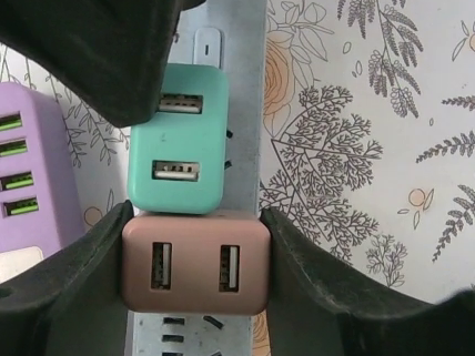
> Tell me if the grey power strip is up or down from the plug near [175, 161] in this photo. Return JSON.
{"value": "up"}
> Is the plug too wide for the robot's fingers, which open to 1.2 cm? Return JSON.
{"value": true}
